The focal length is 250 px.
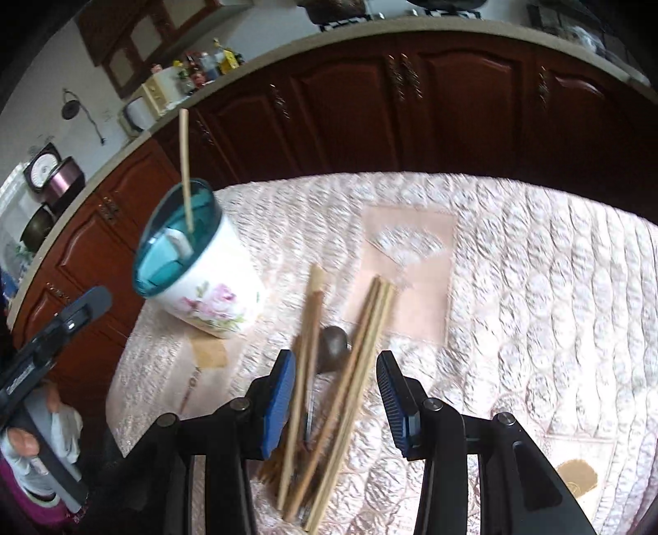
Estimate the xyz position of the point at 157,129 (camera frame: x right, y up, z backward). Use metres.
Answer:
(-0.866, 0.792, -0.831)

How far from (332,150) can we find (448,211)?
743mm

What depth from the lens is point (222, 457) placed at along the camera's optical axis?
2.08 inches

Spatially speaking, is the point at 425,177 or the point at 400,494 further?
the point at 425,177

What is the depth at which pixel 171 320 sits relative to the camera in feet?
0.986

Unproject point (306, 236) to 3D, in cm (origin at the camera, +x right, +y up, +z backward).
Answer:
(-3.1, 6.4, -29.3)

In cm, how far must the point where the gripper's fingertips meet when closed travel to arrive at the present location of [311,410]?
8.8

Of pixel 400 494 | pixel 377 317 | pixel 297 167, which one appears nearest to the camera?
pixel 400 494

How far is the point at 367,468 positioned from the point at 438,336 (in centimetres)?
11.9

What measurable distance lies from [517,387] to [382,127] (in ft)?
2.664

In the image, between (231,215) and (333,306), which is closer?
(333,306)

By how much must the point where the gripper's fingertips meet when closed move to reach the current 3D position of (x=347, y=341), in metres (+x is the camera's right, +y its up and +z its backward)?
(0.011, -0.007, -0.082)

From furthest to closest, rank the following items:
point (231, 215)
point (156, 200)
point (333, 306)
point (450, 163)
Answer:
point (156, 200)
point (450, 163)
point (231, 215)
point (333, 306)

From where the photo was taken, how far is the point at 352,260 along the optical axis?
10.27 inches

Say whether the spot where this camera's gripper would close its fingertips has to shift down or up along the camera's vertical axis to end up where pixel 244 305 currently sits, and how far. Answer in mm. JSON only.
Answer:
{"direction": "up", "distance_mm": 22}

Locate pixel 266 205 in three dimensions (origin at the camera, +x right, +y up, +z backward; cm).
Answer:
(-8.9, 11.3, -31.8)

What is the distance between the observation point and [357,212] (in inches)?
10.53

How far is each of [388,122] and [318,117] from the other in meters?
0.240

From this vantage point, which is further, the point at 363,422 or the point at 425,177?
the point at 425,177

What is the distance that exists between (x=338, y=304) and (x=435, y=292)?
91mm

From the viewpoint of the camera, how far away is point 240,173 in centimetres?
101.9

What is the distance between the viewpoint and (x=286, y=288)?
0.273 metres

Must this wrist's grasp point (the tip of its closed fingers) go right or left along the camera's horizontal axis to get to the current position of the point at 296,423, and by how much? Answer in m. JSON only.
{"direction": "left", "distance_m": 0.030}

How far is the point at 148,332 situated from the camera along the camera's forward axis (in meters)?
0.304

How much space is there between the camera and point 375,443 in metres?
0.160

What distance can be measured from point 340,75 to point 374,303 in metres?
0.741

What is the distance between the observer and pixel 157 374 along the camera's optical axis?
25.4 centimetres
